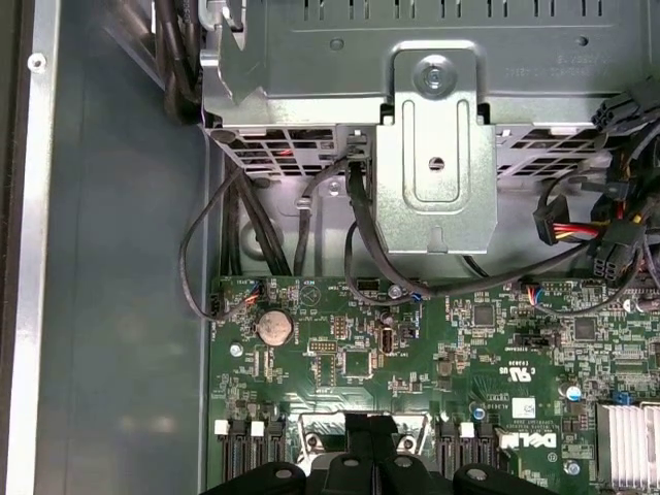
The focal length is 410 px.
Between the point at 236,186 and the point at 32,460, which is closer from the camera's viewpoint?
the point at 32,460

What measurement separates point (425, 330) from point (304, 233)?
0.10m

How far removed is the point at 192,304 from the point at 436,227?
0.13 metres

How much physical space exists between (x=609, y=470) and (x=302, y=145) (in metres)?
0.24

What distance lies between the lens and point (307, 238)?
26.2 centimetres

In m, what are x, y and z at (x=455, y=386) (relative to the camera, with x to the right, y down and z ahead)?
(0.073, 0.078, 0.237)

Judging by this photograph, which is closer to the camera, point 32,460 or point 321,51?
point 32,460

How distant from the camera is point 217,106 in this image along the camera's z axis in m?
0.17

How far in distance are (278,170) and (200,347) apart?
114 mm

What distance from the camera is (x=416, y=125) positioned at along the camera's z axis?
165 millimetres

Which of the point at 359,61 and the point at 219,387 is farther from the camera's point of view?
the point at 219,387

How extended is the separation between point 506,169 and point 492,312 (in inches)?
3.30

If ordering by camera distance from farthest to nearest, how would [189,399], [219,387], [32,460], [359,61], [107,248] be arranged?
[219,387] > [189,399] > [359,61] > [107,248] > [32,460]

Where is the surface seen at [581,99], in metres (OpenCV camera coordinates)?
(0.102, -0.063, 0.165)

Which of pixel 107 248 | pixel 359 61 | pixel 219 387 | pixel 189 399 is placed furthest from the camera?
pixel 219 387

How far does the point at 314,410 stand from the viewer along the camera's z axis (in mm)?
240

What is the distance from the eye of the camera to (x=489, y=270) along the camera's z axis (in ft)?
0.83

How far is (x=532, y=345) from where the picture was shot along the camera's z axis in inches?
9.18

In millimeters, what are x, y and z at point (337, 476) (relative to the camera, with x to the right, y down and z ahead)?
(2, 53, 95)

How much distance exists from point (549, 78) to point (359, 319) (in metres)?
0.15

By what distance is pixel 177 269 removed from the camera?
0.684 feet

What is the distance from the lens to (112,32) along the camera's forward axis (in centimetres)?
14.6

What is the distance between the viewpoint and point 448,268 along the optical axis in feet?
0.83
